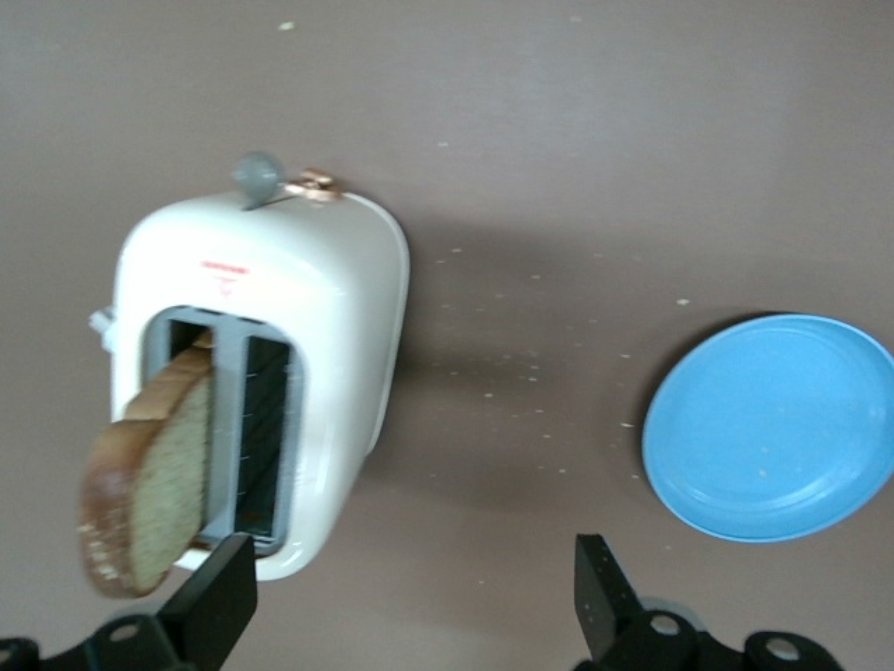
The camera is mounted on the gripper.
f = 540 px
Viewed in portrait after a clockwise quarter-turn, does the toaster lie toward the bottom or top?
top

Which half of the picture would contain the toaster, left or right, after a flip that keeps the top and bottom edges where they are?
right

